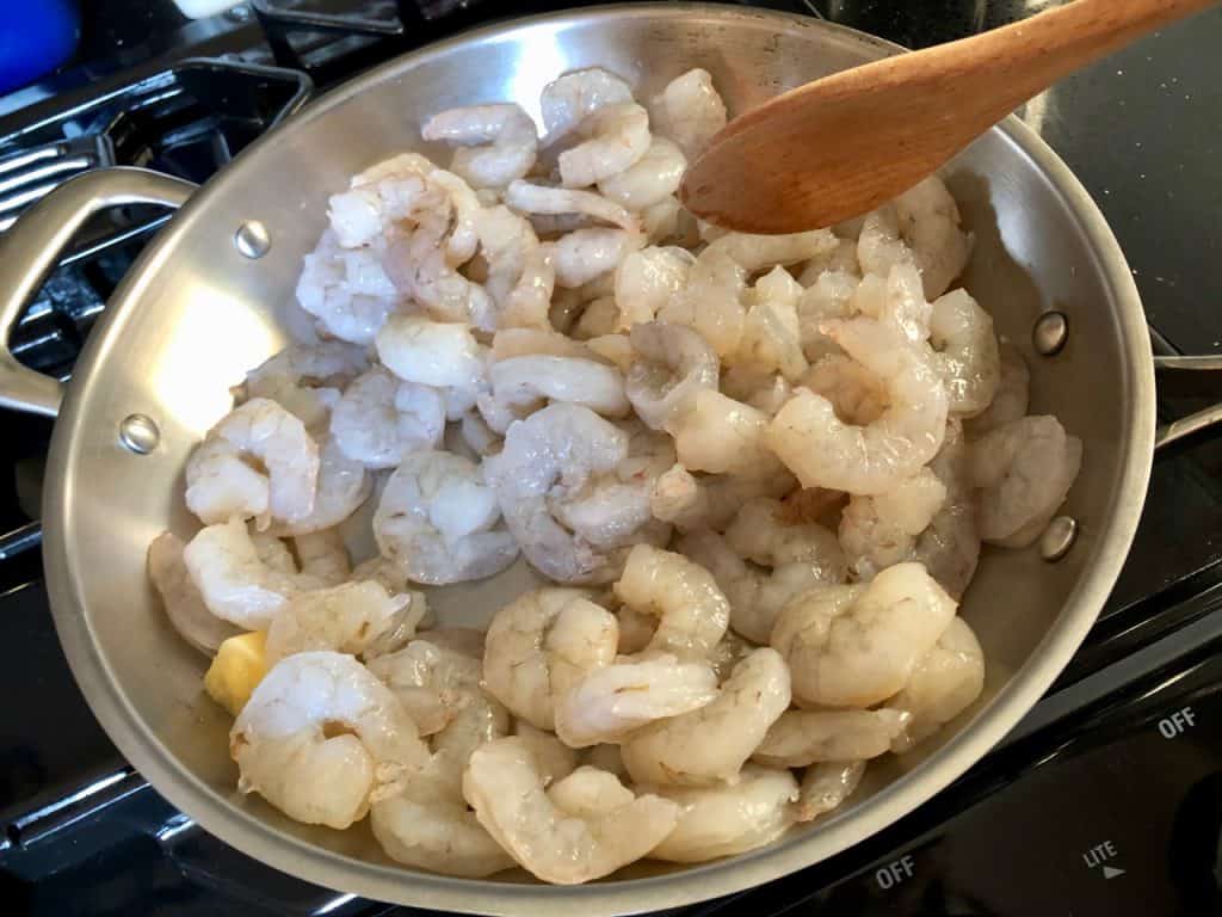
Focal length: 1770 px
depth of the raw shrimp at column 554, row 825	18.7 inches
